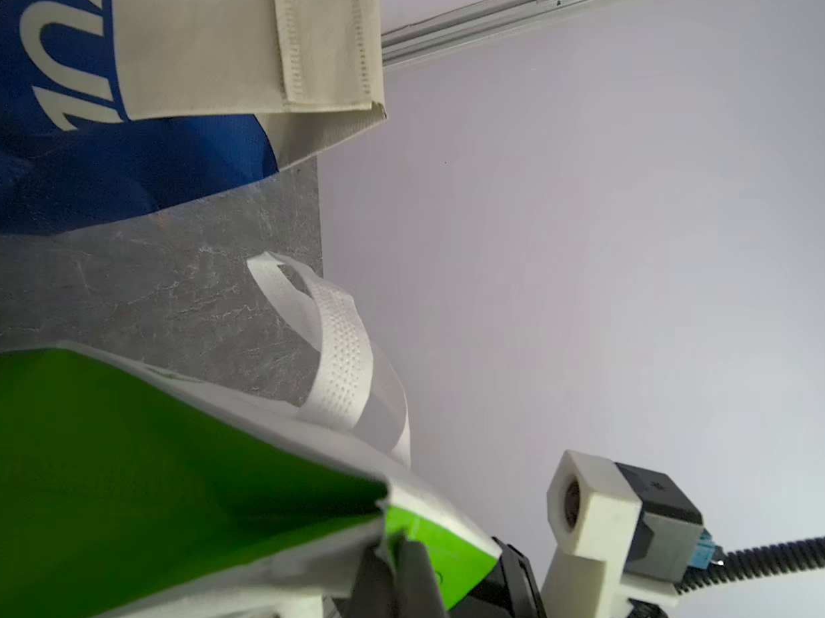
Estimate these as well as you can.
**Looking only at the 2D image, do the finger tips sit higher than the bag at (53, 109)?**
No.

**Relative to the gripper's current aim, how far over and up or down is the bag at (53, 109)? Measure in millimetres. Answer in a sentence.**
That's 112 mm to the left and 78 mm up.

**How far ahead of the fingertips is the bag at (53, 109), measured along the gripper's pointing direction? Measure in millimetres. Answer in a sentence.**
The bag at (53, 109) is 104 mm ahead.

